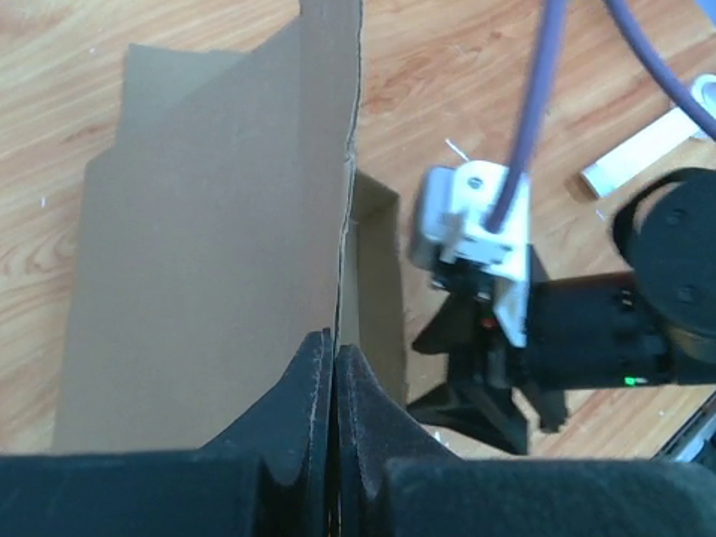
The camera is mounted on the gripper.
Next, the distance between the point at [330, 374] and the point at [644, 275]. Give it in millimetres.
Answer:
About 132 millimetres.
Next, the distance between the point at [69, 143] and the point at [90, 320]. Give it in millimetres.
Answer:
About 138 millimetres.
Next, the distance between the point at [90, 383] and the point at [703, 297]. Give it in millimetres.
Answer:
About 310 millimetres.
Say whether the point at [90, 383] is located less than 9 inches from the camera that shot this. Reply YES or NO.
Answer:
NO.
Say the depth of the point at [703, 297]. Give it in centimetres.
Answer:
I'd estimate 19 centimetres.
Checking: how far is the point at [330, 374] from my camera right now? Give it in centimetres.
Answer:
Roughly 12 centimetres from the viewpoint.
